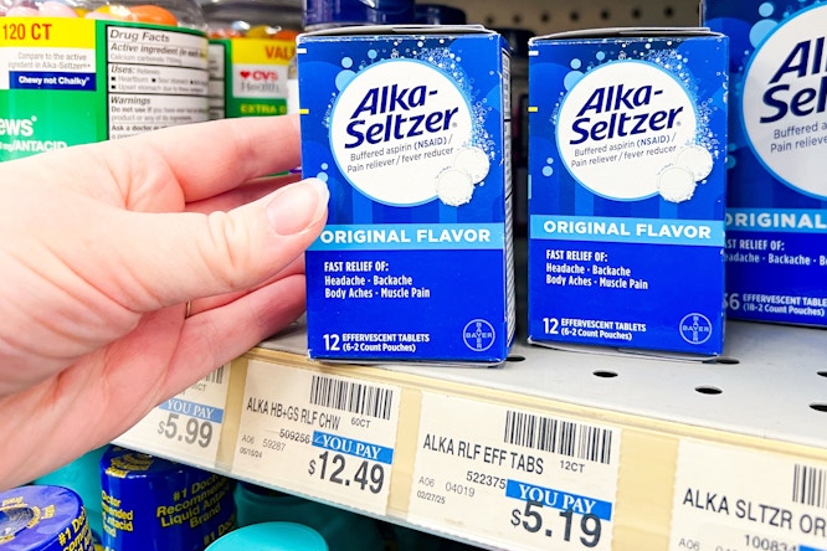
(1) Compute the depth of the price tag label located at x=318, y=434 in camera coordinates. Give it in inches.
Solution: about 14.1 in
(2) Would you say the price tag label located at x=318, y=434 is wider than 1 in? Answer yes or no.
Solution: yes
